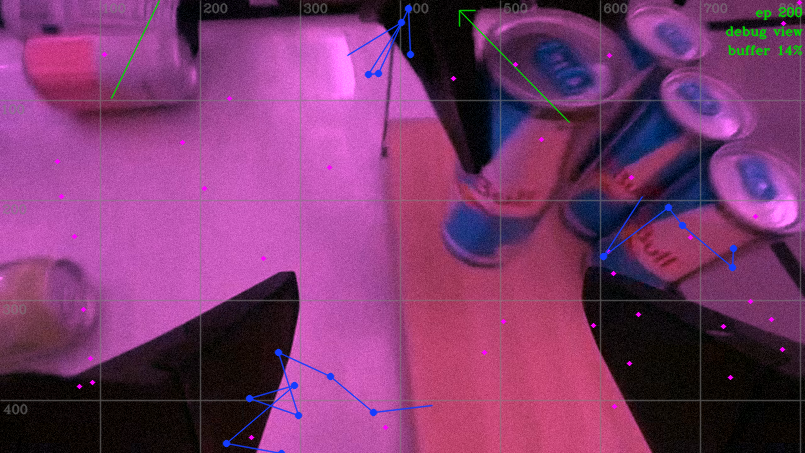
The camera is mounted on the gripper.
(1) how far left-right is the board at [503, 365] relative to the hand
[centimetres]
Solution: 6.0 cm right.
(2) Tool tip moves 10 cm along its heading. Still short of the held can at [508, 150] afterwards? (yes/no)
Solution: no
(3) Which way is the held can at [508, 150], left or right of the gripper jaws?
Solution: Right for the held can at [508, 150].
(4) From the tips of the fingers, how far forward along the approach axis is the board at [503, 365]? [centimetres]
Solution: Approximately 13.4 cm.
